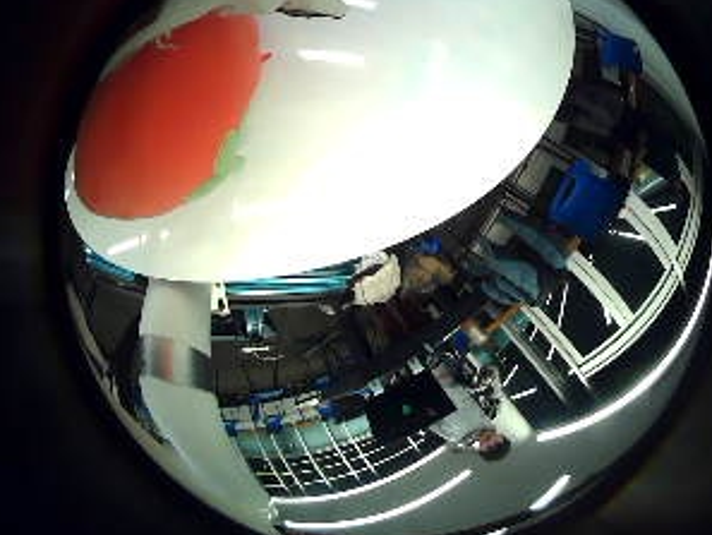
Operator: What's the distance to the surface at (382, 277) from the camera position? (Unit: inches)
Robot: 45.1 inches.
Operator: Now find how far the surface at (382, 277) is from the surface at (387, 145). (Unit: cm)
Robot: 103.9 centimeters.
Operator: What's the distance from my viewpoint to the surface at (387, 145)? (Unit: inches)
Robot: 5.1 inches.
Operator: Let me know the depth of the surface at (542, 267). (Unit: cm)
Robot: 82.3 centimeters.
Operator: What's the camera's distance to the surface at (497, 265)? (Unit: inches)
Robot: 38.1 inches.
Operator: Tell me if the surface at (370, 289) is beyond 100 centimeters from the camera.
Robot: Yes.
